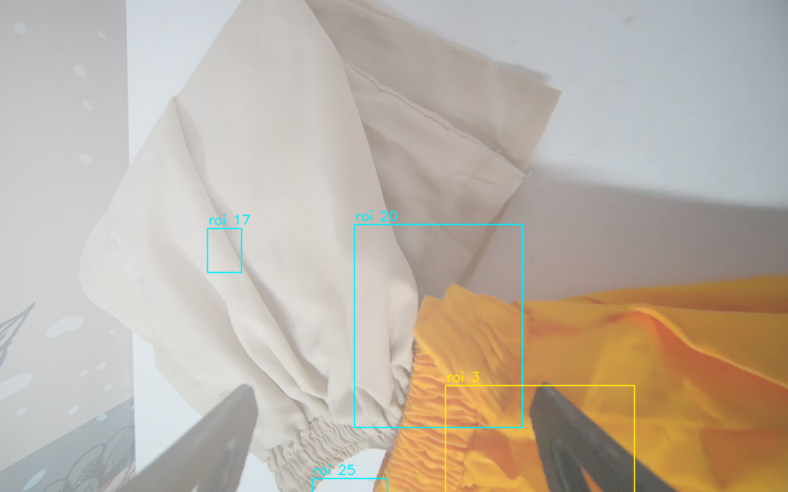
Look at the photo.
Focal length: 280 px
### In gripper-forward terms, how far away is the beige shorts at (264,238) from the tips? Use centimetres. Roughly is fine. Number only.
8

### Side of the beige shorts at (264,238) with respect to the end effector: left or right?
left

